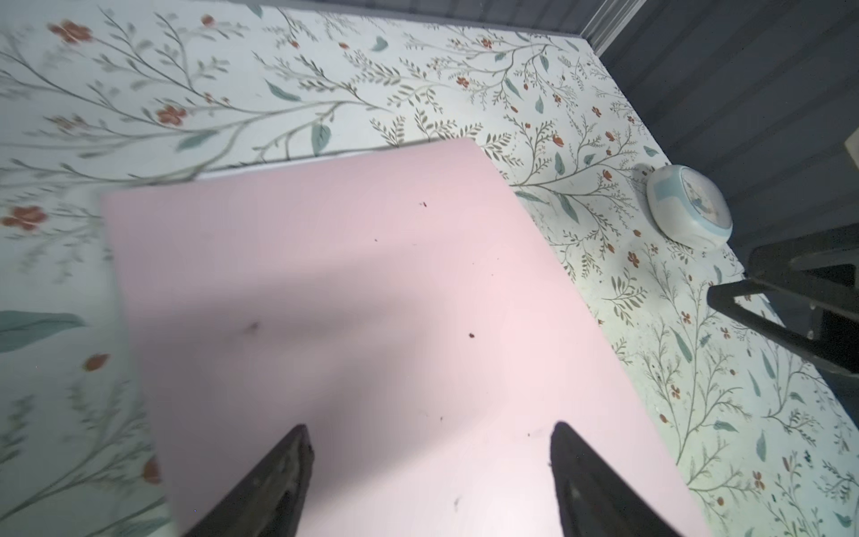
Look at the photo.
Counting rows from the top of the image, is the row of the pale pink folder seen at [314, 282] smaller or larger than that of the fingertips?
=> Smaller
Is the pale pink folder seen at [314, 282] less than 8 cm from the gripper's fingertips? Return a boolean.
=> False
